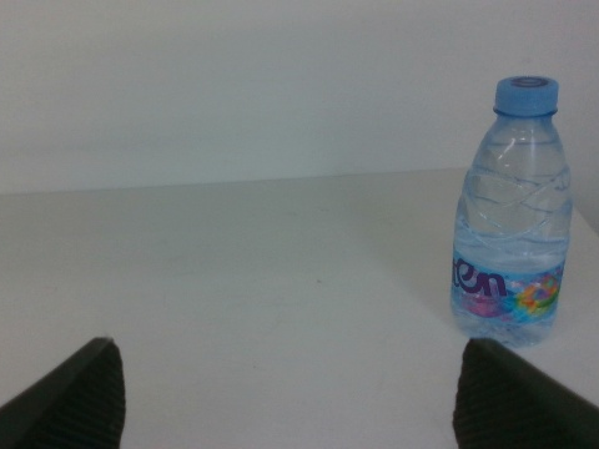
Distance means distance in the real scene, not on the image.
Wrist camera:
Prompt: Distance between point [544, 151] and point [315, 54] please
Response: Around 31.7 cm

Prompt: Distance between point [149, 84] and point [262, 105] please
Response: Around 12.3 cm

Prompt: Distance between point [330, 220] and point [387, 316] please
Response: Around 16.4 cm

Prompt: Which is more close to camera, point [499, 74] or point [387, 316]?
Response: Point [387, 316]

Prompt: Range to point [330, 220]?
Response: Around 54.8 cm

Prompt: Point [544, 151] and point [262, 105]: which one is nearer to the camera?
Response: Point [544, 151]

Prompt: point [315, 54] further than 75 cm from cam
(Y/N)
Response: N

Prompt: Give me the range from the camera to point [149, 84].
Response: Around 59.3 cm

